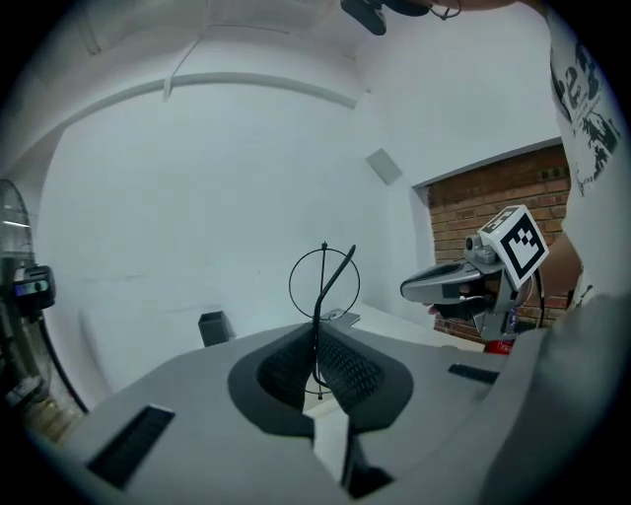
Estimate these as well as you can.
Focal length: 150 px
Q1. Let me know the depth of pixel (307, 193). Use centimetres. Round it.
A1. 72 centimetres.

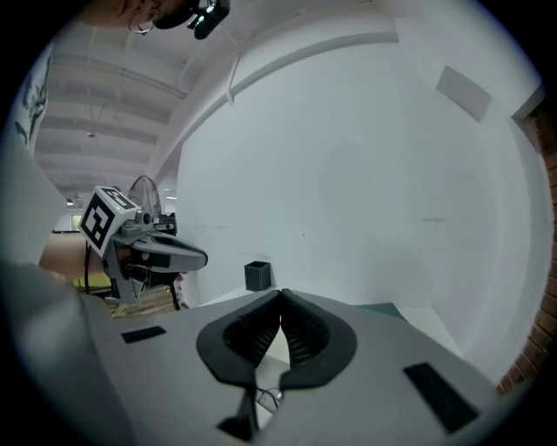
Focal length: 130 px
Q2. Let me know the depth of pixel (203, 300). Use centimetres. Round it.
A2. 108 centimetres.

